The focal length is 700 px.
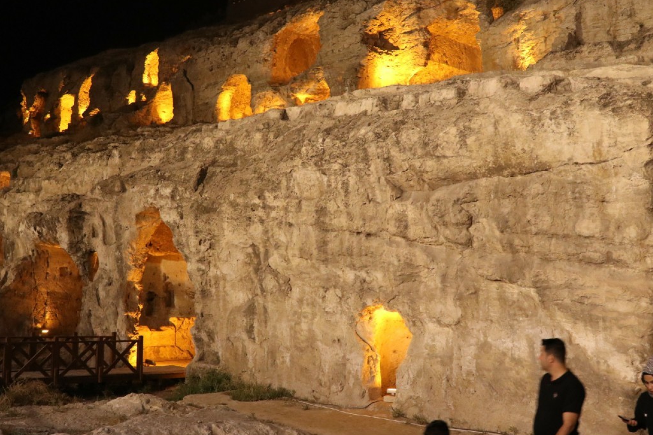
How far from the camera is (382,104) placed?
12111 mm

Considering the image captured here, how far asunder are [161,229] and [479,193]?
1025 centimetres

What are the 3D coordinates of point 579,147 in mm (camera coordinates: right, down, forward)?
(3229, -897, 9021)

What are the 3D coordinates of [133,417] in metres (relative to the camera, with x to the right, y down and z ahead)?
(-2.49, 2.58, 8.84)

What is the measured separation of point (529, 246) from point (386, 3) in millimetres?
13459

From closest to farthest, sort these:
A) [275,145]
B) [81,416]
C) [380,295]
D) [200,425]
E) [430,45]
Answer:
[200,425]
[81,416]
[380,295]
[275,145]
[430,45]

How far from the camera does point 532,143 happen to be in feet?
31.0

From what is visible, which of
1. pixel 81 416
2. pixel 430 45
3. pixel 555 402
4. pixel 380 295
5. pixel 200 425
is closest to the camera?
pixel 555 402

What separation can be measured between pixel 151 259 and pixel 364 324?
32.5ft

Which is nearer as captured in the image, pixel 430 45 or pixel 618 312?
pixel 618 312

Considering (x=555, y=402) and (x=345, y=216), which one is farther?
(x=345, y=216)

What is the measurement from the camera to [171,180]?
50.3 ft

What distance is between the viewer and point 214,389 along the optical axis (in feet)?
43.9

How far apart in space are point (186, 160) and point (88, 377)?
17.0 feet

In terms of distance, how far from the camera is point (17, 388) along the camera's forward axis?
1247 centimetres

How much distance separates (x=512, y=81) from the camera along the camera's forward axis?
33.6ft

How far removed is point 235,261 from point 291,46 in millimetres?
13972

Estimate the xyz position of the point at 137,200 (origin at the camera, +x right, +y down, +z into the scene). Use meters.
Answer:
(-4.45, -0.41, 16.23)

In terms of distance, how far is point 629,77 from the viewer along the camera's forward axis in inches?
368

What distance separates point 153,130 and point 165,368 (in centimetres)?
910

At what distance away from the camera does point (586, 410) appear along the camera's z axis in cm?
870

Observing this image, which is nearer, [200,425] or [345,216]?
[200,425]

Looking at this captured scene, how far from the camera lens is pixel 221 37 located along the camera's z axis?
27817mm
